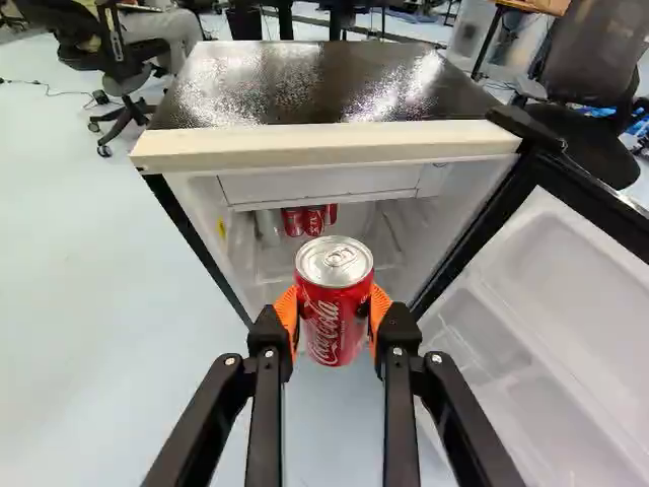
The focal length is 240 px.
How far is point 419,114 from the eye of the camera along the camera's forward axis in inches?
12.17

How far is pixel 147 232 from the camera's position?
3.774ft

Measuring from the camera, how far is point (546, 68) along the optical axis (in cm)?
95.2

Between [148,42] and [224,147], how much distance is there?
1745 mm

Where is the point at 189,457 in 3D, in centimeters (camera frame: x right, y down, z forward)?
(-5.0, 7.1, 8.2)

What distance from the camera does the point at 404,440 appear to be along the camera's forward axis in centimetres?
8.7

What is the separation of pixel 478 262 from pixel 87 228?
161.8cm

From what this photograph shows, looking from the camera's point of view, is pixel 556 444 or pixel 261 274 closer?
pixel 556 444

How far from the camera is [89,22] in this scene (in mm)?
1038

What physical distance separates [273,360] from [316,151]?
0.212 metres

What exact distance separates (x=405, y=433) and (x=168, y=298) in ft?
3.657

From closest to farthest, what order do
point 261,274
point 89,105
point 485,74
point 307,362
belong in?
point 261,274 → point 307,362 → point 89,105 → point 485,74

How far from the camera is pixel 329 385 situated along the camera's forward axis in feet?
2.643

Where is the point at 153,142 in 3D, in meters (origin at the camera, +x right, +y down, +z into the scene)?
(-0.183, -0.113, 0.242)

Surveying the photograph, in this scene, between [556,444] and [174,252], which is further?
[174,252]

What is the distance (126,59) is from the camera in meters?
1.222

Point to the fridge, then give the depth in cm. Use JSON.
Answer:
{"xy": [325, 148], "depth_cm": 25.6}

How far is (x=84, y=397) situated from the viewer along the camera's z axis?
2.455 ft

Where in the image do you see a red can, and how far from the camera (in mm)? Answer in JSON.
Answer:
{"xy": [334, 290], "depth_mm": 129}
